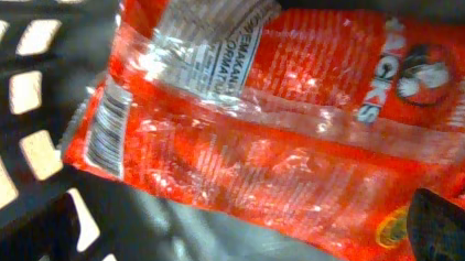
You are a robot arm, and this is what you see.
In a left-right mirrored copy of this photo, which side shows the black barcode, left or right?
right
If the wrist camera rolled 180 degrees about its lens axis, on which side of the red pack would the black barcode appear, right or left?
right
